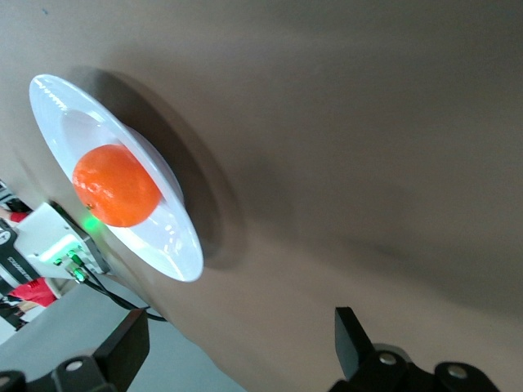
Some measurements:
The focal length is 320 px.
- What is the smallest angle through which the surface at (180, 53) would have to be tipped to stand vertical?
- Approx. 90°.
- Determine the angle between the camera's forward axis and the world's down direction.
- Approx. 55°.
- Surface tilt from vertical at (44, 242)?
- Approx. 10°.
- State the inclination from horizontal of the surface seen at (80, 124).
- Approx. 22°.
